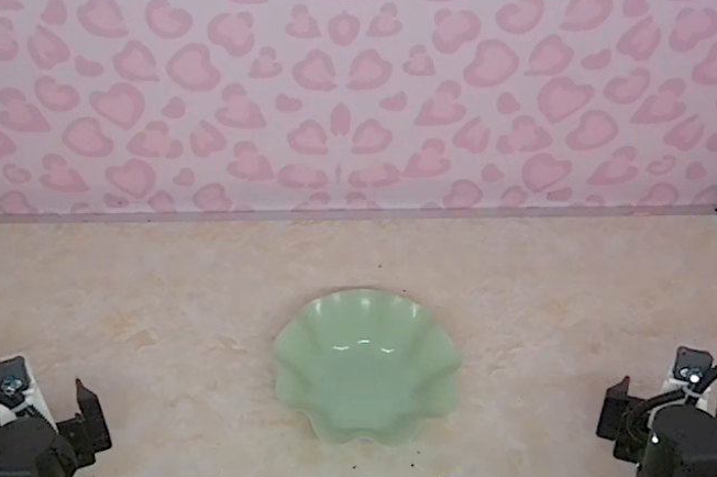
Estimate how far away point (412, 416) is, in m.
1.003
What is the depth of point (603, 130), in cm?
115.5
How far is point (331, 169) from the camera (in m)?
1.214
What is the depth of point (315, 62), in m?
1.073
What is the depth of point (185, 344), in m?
1.094
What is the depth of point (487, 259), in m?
1.186
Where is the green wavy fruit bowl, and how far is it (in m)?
(360, 363), 1.055 m
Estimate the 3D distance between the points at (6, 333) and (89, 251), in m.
0.174
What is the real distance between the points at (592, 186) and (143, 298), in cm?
68.6
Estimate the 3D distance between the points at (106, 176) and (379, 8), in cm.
47.0
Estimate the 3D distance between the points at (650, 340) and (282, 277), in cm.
50.3
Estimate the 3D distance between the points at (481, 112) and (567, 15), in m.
0.168
